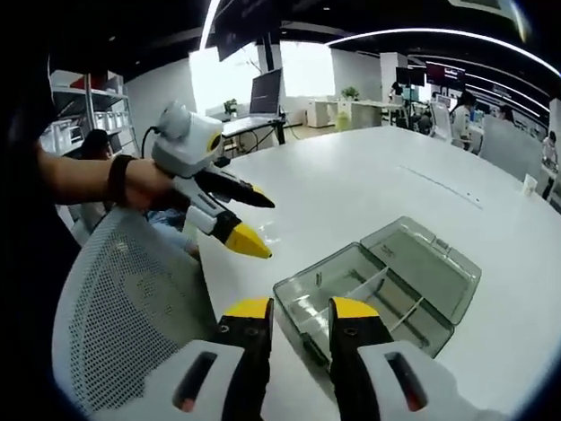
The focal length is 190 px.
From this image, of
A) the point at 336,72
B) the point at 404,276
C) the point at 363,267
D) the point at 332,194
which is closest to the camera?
the point at 404,276

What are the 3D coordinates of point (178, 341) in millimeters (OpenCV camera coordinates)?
(-122, 150, 155)

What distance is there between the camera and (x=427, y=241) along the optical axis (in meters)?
0.213

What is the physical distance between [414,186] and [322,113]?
15.115 ft

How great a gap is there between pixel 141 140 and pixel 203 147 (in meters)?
4.794

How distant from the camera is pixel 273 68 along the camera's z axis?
0.765m

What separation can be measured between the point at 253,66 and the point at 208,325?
16.352 ft

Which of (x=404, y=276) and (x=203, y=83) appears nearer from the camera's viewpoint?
(x=404, y=276)

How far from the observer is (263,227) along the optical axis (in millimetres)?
345

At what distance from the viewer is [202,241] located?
33.9cm

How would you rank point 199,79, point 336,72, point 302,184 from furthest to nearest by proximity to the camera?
point 336,72 > point 199,79 > point 302,184

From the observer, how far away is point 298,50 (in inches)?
146.78

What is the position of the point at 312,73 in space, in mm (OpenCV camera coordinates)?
(811, -3796, 4147)

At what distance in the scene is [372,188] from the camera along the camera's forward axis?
0.398m

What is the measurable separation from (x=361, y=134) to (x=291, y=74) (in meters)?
4.495

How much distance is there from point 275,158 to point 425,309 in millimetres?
620

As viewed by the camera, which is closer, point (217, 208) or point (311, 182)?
point (217, 208)

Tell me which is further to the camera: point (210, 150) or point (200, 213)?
point (210, 150)

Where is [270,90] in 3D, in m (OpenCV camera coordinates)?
(-0.057, -0.571, 0.767)

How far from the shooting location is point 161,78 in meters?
2.898

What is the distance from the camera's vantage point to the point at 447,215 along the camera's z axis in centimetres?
27.5

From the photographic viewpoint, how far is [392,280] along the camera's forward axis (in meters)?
0.173

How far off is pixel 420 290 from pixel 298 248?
0.188 m
